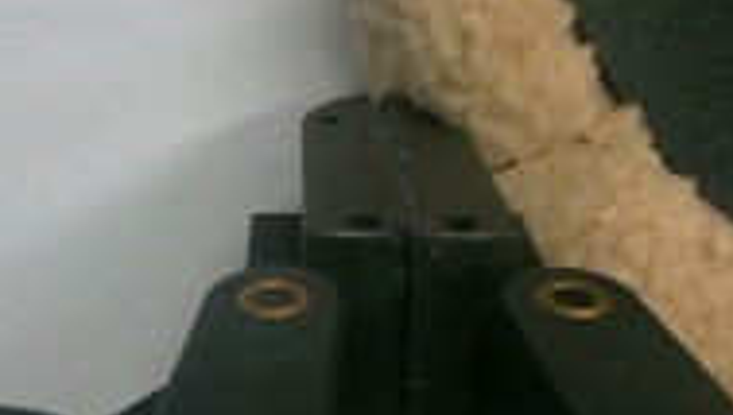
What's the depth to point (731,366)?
12.7 cm
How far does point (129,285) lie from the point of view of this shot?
12.4 cm
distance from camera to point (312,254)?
8.4 cm
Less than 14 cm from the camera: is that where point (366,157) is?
Yes
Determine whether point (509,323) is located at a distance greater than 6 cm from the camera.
Yes
